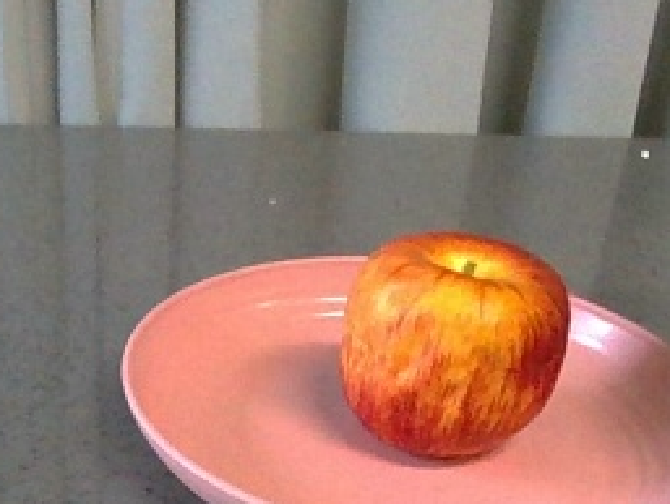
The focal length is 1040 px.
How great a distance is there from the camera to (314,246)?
541 millimetres

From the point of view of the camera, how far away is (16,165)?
621 mm

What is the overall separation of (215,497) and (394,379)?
6.7cm

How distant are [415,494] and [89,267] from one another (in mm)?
227

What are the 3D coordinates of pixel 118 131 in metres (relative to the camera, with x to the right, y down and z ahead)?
(-0.145, -0.079, 0.699)

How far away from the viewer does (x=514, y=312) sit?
313mm

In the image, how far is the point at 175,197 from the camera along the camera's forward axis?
59.5 centimetres

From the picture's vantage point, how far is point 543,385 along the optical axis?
0.326 metres

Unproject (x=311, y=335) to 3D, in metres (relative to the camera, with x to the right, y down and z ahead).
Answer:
(-0.010, 0.033, 0.411)

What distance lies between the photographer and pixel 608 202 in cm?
64.4

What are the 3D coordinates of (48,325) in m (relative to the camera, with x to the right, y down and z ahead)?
(-0.119, 0.030, 0.423)

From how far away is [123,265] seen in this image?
49.4 centimetres

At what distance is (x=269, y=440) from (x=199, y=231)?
0.222 metres

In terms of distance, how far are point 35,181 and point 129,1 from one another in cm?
15.3

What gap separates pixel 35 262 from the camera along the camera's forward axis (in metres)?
0.489

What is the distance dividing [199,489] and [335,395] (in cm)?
10.0

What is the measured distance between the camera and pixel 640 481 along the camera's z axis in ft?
1.081
